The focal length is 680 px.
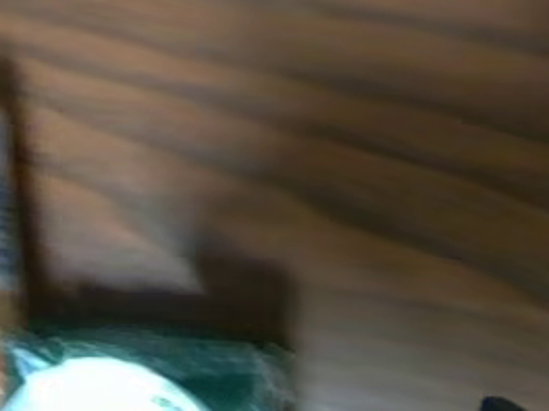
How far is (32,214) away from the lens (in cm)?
16.5

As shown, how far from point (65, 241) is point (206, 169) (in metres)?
0.040

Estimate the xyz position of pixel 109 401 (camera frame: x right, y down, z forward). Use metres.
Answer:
(-0.032, 0.037, 0.124)

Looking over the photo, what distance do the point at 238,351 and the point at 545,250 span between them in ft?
0.226

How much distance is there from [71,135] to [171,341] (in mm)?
57

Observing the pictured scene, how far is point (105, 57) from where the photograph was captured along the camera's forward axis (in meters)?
0.165

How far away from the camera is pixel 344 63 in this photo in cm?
15.8

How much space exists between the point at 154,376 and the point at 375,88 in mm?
80

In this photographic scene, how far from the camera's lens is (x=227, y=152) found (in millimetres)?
160

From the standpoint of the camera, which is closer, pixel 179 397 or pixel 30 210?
pixel 179 397

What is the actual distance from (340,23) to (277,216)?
0.152 ft

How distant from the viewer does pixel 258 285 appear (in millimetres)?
157

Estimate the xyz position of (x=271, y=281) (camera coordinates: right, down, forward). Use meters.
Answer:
(-0.001, 0.018, 0.156)

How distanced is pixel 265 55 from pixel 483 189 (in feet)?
0.188

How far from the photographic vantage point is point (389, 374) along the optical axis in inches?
5.97

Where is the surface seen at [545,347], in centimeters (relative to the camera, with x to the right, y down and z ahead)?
(5.6, 3.0, 14.8)

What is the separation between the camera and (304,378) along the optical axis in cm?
15.4

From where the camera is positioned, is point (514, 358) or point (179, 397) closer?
point (179, 397)

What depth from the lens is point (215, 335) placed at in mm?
157

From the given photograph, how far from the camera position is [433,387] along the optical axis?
150 mm
